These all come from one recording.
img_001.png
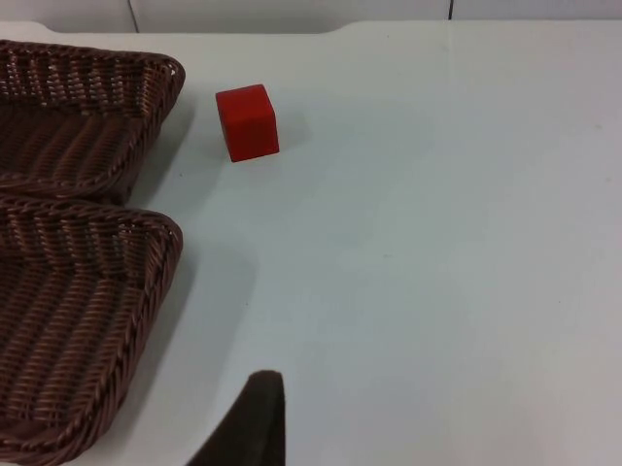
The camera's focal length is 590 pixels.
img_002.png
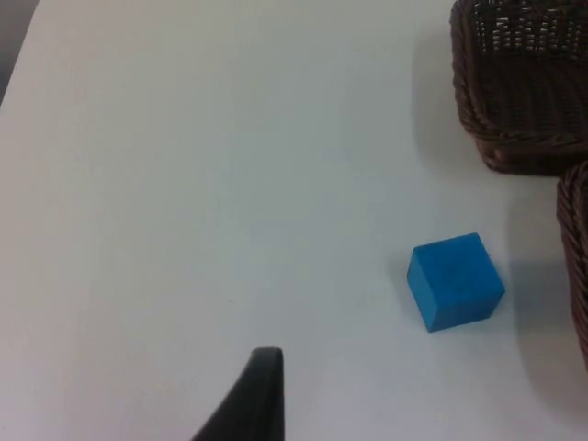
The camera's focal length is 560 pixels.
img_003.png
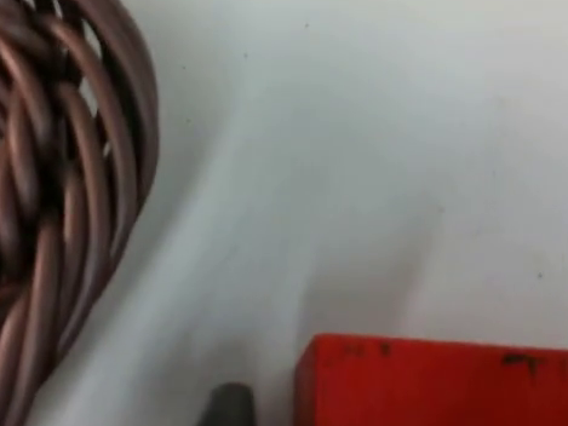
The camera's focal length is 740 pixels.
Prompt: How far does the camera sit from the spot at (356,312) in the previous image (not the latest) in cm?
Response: 43.6

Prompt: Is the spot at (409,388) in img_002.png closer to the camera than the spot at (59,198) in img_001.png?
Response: Yes

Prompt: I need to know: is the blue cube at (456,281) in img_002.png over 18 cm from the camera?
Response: Yes

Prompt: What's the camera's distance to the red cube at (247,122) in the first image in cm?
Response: 55.0

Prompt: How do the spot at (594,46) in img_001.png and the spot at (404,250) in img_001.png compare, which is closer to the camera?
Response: spot at (404,250) in img_001.png

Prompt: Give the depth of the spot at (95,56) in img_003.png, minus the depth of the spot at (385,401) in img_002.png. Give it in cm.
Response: -29.9

